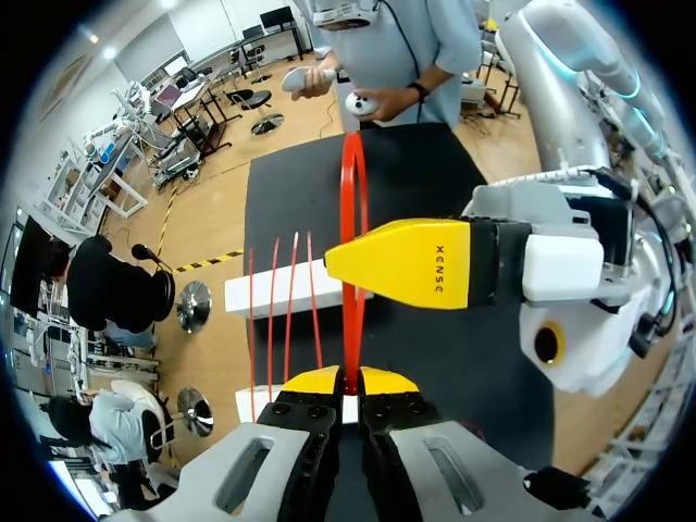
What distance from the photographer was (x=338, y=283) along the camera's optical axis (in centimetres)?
38.0

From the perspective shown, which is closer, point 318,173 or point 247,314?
point 247,314

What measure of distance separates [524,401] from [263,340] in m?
0.623

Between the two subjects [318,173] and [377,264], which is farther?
[318,173]

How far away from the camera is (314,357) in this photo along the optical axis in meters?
0.448

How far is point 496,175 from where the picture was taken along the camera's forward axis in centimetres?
148.3

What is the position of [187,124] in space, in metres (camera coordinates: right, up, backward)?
(-1.908, 1.666, -1.743)

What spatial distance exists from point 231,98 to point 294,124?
2.296 feet

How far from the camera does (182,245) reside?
1578 millimetres

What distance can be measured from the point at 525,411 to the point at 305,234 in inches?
27.35

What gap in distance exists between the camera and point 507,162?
4.987ft

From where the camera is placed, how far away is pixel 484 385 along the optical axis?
1.269 ft

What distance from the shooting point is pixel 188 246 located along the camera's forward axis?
1.561m

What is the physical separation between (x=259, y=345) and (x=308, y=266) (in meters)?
0.229

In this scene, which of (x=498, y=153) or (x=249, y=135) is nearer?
(x=498, y=153)

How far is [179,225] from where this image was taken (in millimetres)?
1658

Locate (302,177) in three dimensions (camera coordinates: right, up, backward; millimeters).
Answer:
(-143, 259, -609)
